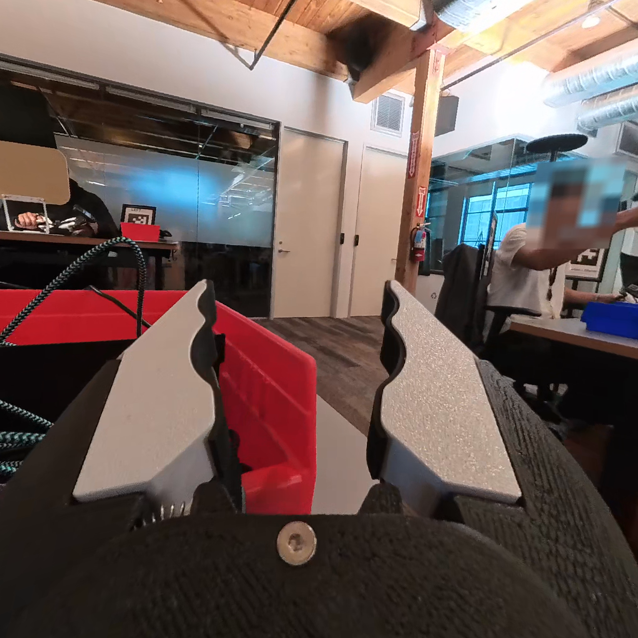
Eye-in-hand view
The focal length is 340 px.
Which one is deeper in the image, the red bin near column 266, row 365 or the point at column 207, row 57?

My answer is the point at column 207, row 57.

Please compare the point at column 229, row 148 and the point at column 432, row 447 and say which is nearer to the camera.

That would be the point at column 432, row 447.

How much distance separates the camera from the point at column 268, row 277?

Estimated at 434 cm.

How far is the point at column 48, row 2 from where the picture was taken?

It's about 275 cm away.

Guess how far the point at column 376, row 242 is from the lens.

I'd estimate 499 cm.

distance from camera to the point at column 150, row 1?

303 cm, roughly.

How far do you reckon the red bin near column 266, row 365 is from the point at column 150, row 1?

Straight line: 448 cm.

